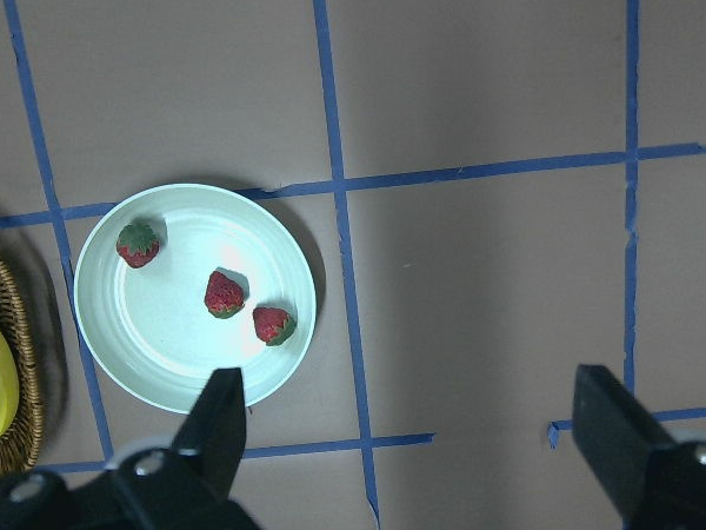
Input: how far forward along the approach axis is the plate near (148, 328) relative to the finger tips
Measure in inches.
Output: 11.7 inches
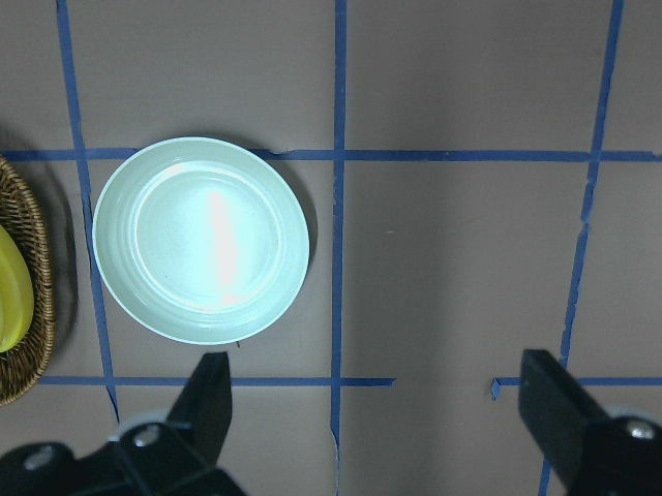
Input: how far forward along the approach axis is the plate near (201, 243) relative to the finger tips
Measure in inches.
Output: 12.0 inches
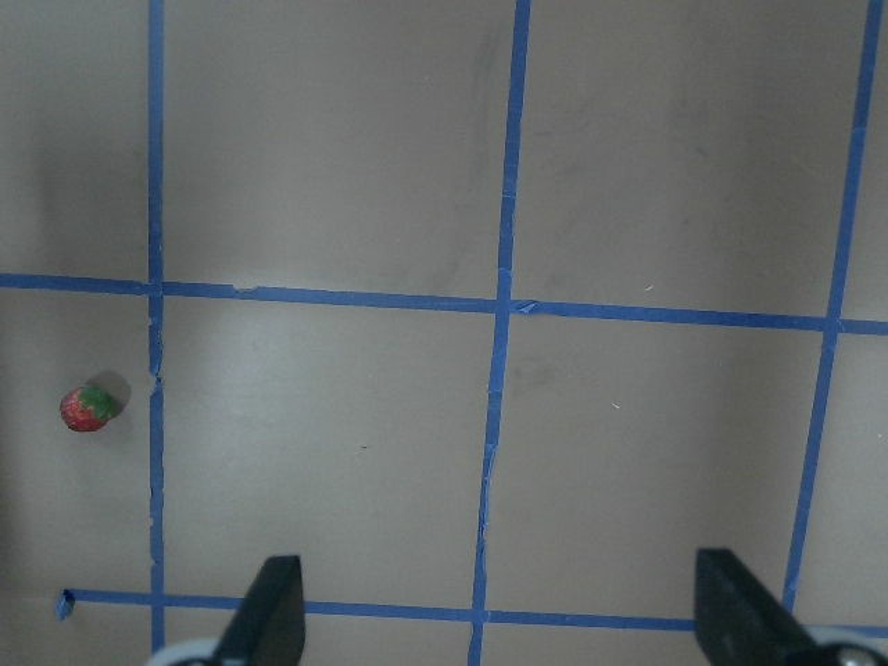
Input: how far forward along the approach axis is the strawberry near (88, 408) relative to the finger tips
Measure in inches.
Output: 10.7 inches
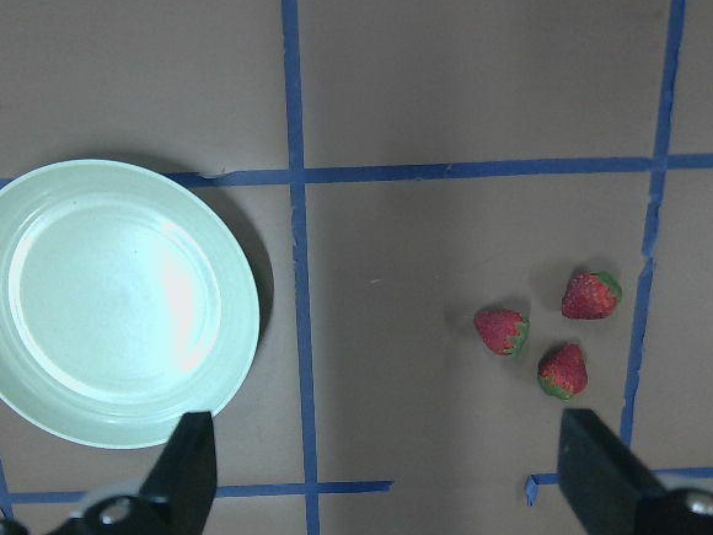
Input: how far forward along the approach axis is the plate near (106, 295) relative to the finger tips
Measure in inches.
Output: 9.1 inches
